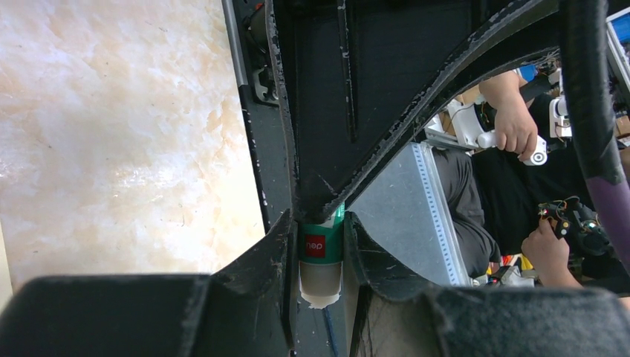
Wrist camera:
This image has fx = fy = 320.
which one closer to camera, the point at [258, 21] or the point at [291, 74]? the point at [291, 74]
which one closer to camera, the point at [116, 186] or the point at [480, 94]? the point at [116, 186]
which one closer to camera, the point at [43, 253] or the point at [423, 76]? the point at [423, 76]
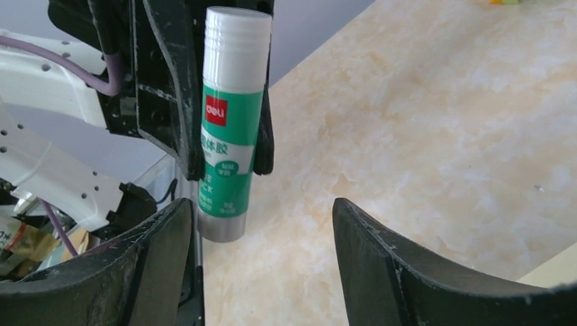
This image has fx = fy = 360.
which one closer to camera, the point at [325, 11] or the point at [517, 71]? the point at [517, 71]
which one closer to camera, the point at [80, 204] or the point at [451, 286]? the point at [451, 286]
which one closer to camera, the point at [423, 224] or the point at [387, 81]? the point at [423, 224]
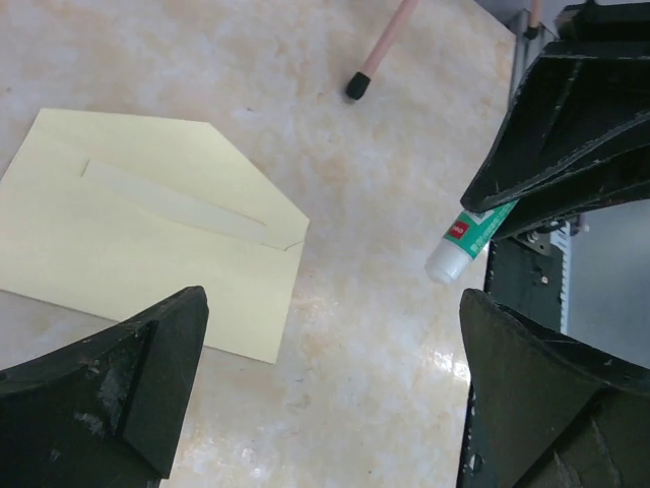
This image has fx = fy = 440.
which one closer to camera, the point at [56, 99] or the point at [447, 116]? the point at [56, 99]
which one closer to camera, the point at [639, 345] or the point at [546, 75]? the point at [546, 75]
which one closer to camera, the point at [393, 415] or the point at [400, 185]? the point at [393, 415]
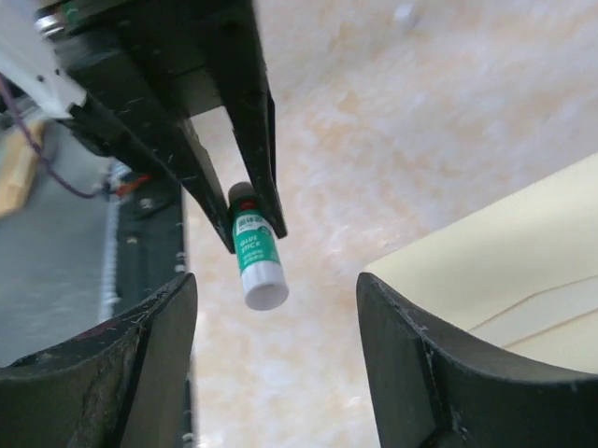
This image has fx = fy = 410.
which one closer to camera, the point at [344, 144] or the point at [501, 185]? the point at [501, 185]
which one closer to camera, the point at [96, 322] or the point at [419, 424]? the point at [419, 424]
